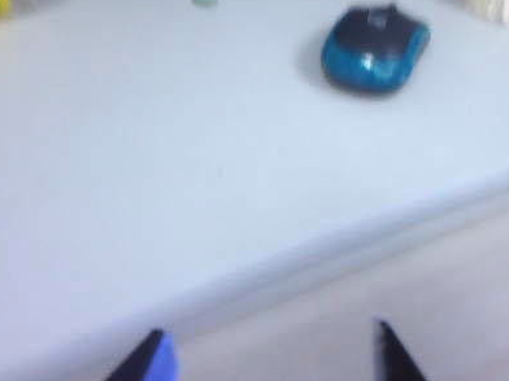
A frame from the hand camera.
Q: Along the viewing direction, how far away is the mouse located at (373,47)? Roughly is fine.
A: 33 cm
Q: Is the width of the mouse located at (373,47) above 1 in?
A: Yes
